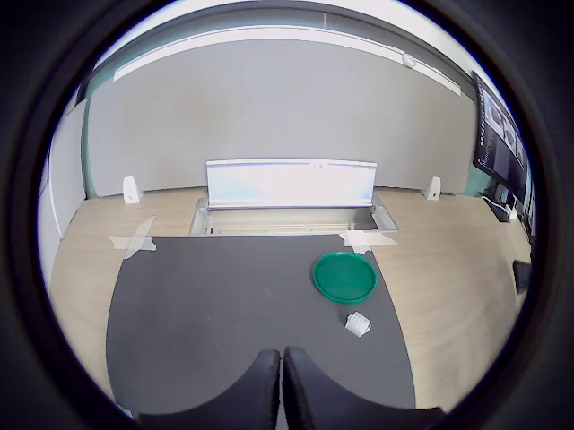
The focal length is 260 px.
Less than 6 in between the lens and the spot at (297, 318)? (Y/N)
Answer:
N
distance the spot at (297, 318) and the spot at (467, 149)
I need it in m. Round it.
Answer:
I get 0.58 m.
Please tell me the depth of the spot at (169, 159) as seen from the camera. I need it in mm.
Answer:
Around 408 mm.
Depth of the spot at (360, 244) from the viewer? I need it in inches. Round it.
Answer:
Somewhere near 15 in.
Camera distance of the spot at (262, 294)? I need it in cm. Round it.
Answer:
I'd estimate 30 cm.
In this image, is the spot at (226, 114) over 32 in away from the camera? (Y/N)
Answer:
N
